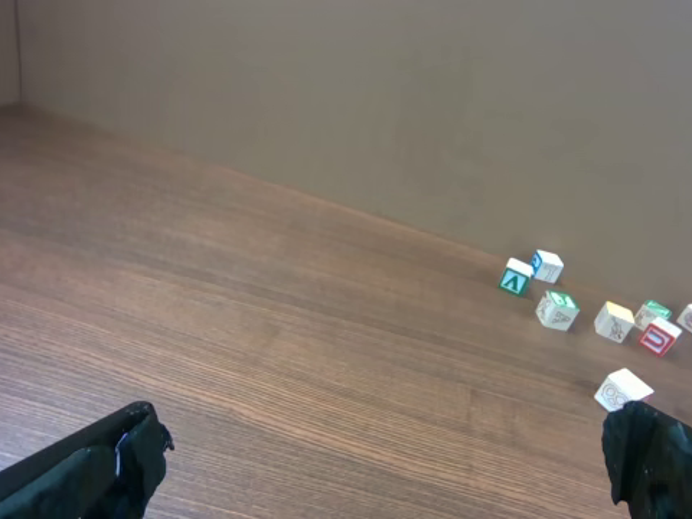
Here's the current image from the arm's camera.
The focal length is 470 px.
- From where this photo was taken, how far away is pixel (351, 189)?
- 637 mm, roughly.
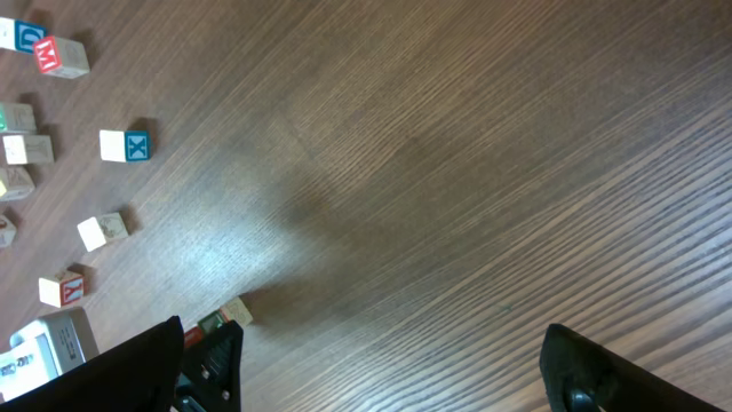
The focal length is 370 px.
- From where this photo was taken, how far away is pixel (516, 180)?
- 294 mm, roughly.
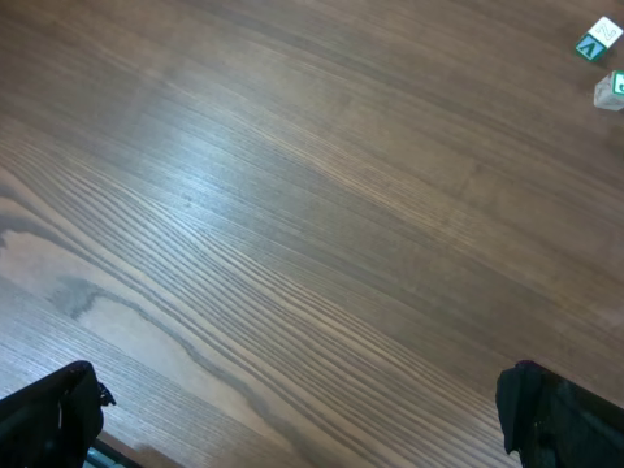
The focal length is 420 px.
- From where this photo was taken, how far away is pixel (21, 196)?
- 469 mm, roughly.
